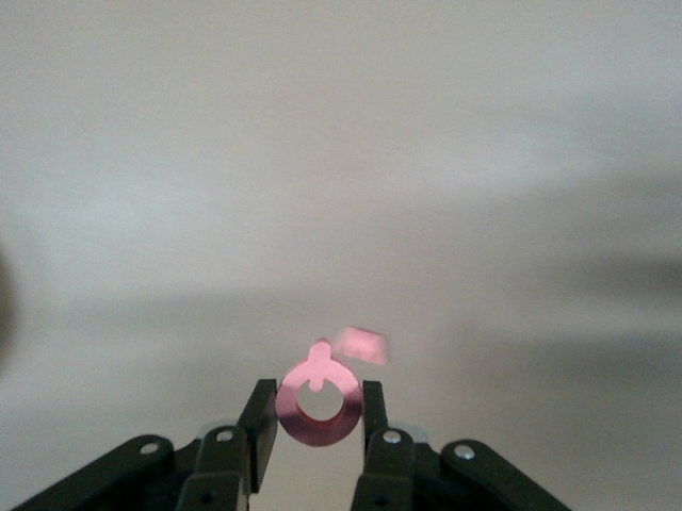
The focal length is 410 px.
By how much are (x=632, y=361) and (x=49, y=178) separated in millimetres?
500

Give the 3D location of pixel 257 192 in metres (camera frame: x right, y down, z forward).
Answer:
(-0.071, -0.055, 0.335)

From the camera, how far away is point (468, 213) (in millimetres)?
317

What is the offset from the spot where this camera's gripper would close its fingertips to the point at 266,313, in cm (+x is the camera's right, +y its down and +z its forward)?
(-5.3, -1.8, 17.6)

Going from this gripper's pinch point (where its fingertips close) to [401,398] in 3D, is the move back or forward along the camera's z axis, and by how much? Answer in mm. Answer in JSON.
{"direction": "forward", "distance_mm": 168}

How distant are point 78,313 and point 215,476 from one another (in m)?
0.337

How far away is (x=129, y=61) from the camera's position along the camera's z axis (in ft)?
1.118

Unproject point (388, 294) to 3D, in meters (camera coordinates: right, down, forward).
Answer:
(0.035, 0.027, 0.328)

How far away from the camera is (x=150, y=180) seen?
0.345 meters

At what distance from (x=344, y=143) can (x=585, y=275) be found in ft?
0.690

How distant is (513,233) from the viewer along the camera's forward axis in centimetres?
31.5

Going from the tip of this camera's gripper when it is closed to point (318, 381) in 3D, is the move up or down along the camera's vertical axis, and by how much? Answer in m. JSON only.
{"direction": "up", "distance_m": 0.019}

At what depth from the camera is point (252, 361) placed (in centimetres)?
34.4

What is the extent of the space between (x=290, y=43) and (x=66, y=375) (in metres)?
0.345

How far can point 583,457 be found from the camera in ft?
1.048

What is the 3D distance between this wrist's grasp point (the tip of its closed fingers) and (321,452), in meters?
0.203

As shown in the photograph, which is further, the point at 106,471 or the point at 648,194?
the point at 648,194

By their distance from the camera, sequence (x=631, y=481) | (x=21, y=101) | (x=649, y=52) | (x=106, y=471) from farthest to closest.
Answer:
(x=21, y=101) > (x=631, y=481) > (x=649, y=52) > (x=106, y=471)

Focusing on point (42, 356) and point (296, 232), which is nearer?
point (296, 232)

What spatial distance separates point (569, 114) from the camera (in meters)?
0.305

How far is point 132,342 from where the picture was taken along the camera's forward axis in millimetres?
355

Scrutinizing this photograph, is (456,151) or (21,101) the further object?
(21,101)

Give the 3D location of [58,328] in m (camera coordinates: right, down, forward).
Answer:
(-0.254, 0.061, 0.362)

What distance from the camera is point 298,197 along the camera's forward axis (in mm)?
332

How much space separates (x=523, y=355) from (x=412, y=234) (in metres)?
0.127

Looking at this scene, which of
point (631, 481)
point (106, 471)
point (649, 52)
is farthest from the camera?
point (631, 481)

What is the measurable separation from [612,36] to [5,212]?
0.513 meters
